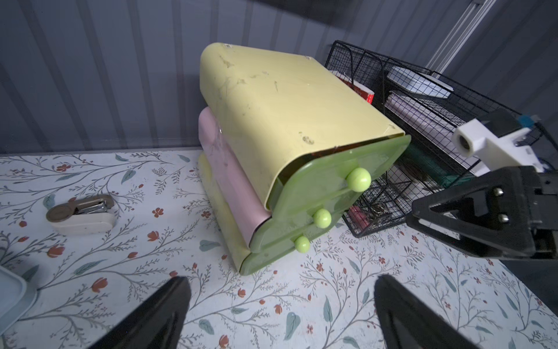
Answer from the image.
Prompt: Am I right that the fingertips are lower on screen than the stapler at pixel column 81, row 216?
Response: yes

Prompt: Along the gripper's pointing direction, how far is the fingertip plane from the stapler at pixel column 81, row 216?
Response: 14.7 cm

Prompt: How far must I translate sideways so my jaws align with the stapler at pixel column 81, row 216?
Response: left 26.4 cm

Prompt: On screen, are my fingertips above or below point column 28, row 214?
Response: below

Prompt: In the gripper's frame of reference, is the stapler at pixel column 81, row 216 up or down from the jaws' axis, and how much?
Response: down 7.7 cm

